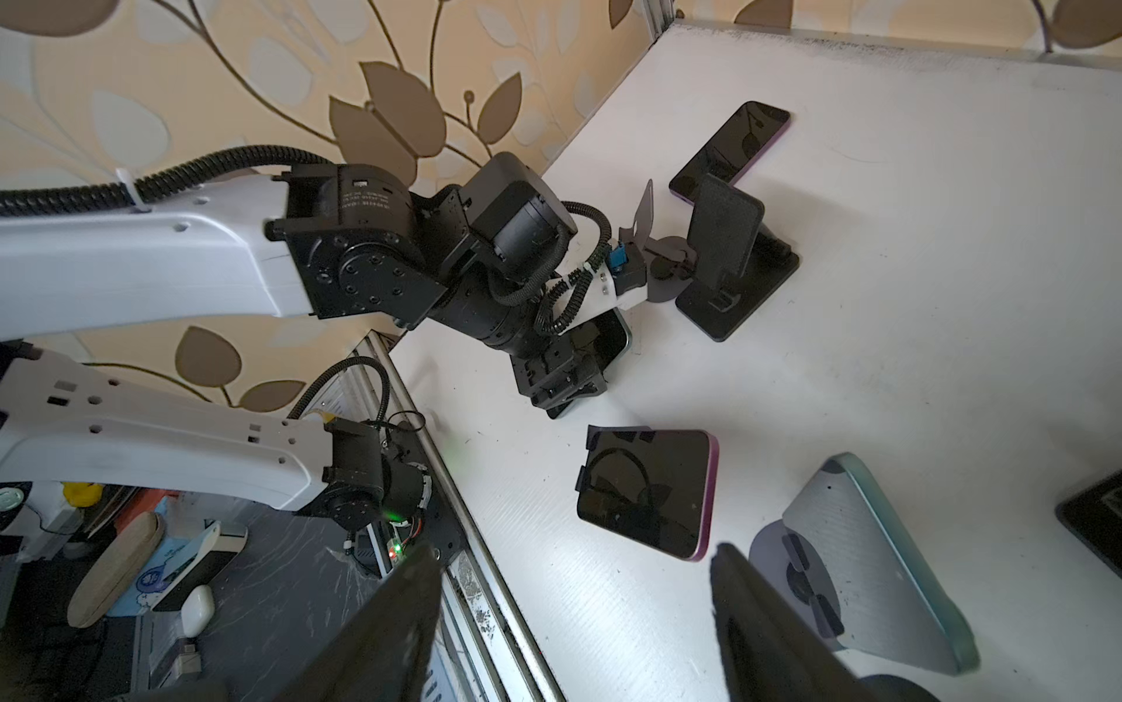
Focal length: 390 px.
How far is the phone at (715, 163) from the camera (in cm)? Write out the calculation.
Real size ≈ 14.9 cm
Edge pixels: (683, 198), (772, 106)
Size in pixels = sqrt((772 - 683)^2 + (198 - 106)^2) = 128 px
Depth = focal length * real size / size in pixels = 390 * 14.9 / 128 = 45.4 cm
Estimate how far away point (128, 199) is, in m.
0.192
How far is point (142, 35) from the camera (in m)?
0.389
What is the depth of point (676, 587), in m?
0.337
